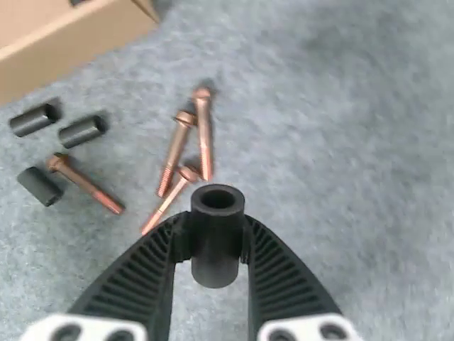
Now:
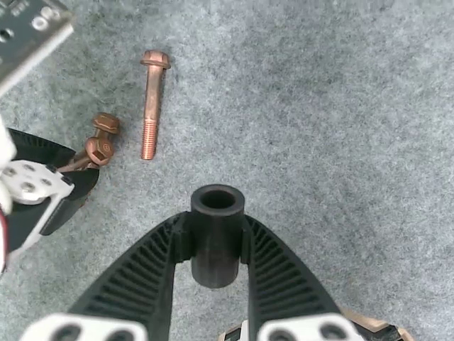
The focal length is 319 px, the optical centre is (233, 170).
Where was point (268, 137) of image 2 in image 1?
[349, 204]
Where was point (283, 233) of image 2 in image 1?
[331, 284]
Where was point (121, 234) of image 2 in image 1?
hidden
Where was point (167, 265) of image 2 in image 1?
on the gripper
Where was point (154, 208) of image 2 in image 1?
hidden
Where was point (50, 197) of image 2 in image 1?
hidden
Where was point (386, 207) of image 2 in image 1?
[422, 292]
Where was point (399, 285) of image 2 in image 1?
out of view
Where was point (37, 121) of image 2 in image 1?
[154, 120]
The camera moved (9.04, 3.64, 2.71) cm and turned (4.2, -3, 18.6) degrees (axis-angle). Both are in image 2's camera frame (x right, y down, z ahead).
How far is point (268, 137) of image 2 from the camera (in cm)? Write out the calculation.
Match in image 1: (349, 204)
Lens distortion: small
Corrected for the turn = (349, 204) rotated by (-4.2, 3, -18.6) degrees = (378, 186)
Disparity in x = 378 - 268 = 110 px
Pixels from centre = 378 - 233 = 145 px
Depth = (focal length * move right - pixels from centre * move ahead) / disparity = (319 * 9.04 - 145 * 2.71) / 110 = (2883.76 - 392.95) / 110 = 2490.81 / 110 = 22.6 cm
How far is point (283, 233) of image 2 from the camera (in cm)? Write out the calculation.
Match in image 1: (331, 284)
Lens distortion: small
Corrected for the turn = (331, 284) rotated by (-4.2, 3, -18.6) degrees = (389, 271)
Disparity in x = 389 - 283 = 106 px
Pixels from centre = 389 - 233 = 156 px
Depth = (focal length * move right - pixels from centre * move ahead) / disparity = (319 * 9.04 - 156 * 2.71) / 106 = (2883.76 - 422.76) / 106 = 2461 / 106 = 23.2 cm
